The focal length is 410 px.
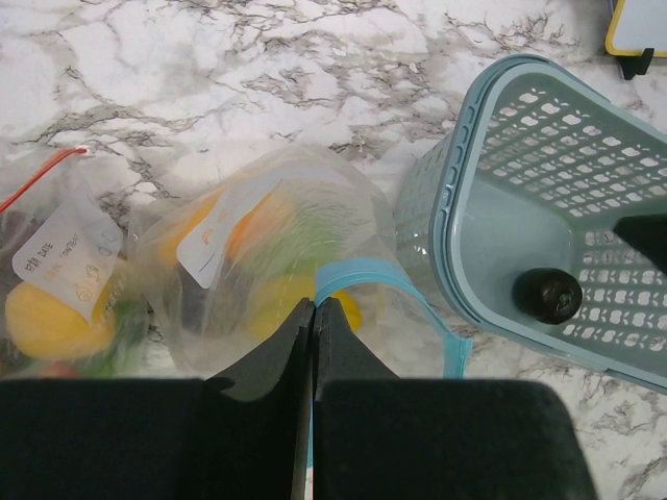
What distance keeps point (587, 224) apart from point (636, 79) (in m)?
0.242

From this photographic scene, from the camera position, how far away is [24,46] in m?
0.353

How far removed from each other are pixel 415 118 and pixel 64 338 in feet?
1.261

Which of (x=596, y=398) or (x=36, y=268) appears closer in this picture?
(x=36, y=268)

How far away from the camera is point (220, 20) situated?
401 mm

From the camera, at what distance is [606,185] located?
1.308 feet

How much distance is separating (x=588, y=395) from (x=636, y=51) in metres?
0.433

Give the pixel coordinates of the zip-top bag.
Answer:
(271, 250)

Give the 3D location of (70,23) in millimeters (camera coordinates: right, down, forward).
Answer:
(-240, -209, 364)

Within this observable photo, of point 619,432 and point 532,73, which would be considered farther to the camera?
point 619,432

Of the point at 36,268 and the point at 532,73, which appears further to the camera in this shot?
the point at 532,73

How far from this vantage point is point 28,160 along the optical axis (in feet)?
1.141

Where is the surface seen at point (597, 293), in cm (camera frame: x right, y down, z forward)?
(29.8, 4.3, 46.3)

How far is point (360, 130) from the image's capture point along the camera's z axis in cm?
43.3

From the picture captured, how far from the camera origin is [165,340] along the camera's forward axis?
361mm

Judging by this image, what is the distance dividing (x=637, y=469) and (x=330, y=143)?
549 mm

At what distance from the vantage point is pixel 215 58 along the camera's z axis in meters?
0.397

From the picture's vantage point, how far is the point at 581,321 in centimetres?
46.5
